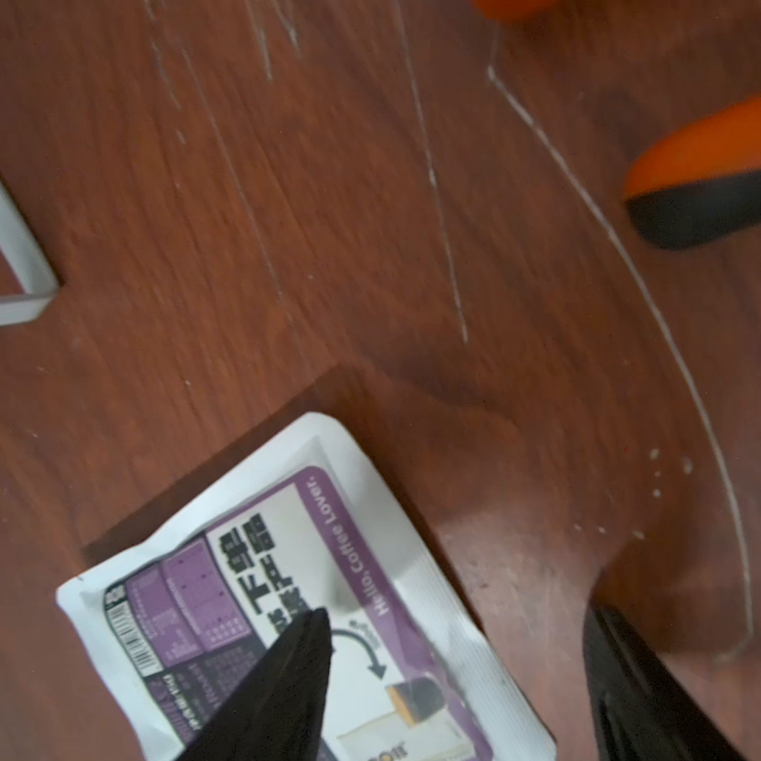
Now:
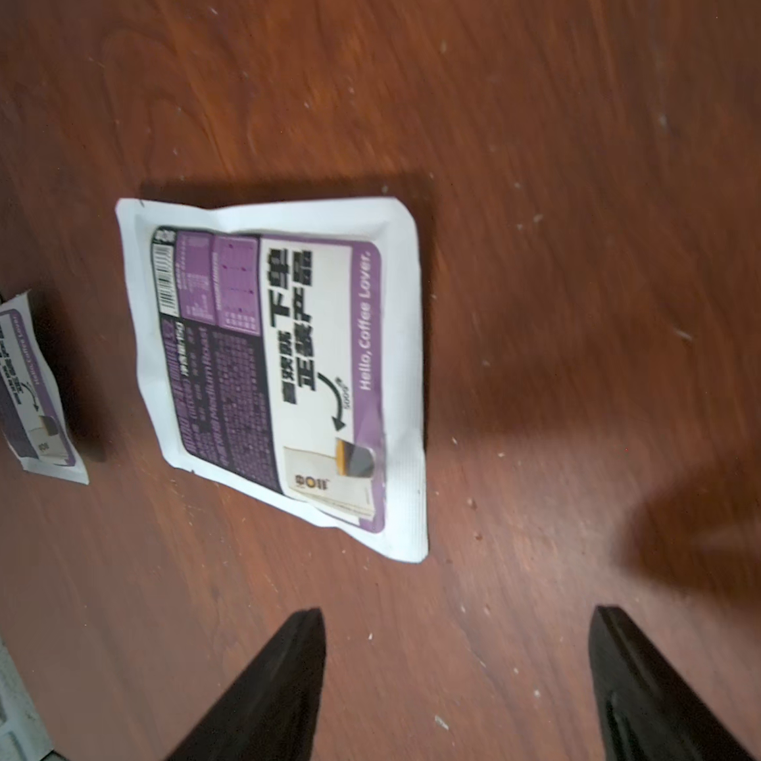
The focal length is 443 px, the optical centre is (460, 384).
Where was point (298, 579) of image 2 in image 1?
out of view
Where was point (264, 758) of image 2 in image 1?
on the gripper
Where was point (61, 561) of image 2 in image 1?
out of view
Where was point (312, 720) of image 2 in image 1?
on the gripper
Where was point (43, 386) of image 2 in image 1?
out of view
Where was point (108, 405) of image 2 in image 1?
out of view
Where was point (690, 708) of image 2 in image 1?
on the gripper
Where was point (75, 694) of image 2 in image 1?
out of view
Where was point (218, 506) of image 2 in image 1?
out of view
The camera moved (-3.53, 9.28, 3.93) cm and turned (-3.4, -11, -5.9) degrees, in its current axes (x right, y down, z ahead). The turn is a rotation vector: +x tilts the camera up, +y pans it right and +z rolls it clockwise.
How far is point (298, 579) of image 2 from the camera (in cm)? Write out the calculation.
In image 1: out of view, so can't triangulate
Estimated depth ≈ 17.1 cm
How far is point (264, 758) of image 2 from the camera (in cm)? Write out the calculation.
In image 1: it moves with the camera, so can't triangulate
Estimated depth ≈ 6.9 cm
